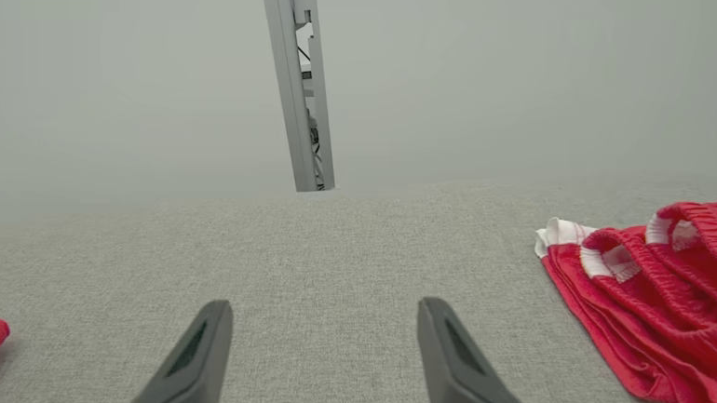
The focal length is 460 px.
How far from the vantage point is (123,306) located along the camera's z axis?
0.282 metres

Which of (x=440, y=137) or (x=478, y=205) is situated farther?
(x=440, y=137)

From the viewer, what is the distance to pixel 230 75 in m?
0.690

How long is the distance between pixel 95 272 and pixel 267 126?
0.432 metres

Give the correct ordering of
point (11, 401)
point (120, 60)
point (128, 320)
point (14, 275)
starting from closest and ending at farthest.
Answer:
point (11, 401) < point (128, 320) < point (14, 275) < point (120, 60)

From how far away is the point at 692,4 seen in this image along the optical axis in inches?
26.14

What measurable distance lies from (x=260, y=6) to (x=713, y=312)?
2.020 ft

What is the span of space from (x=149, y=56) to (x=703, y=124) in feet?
2.669

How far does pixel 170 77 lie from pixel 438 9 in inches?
15.28

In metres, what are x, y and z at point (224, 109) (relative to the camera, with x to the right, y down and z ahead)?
(-0.204, -0.139, 0.707)

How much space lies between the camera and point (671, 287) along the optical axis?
0.787 feet

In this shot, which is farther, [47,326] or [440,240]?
[440,240]

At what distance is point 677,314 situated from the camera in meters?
0.229

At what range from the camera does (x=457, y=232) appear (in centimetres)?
35.0

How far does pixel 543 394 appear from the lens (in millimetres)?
208

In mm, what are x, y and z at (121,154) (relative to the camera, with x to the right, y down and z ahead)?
(-383, -77, 727)

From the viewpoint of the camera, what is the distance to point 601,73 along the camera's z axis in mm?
700

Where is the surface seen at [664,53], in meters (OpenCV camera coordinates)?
(0.415, -0.199, 0.689)

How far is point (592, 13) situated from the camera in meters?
0.671

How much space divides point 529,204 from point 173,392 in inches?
14.40

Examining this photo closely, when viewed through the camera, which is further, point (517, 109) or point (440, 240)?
point (517, 109)

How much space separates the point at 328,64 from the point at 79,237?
0.432 m

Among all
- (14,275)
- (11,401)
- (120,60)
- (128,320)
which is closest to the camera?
(11,401)
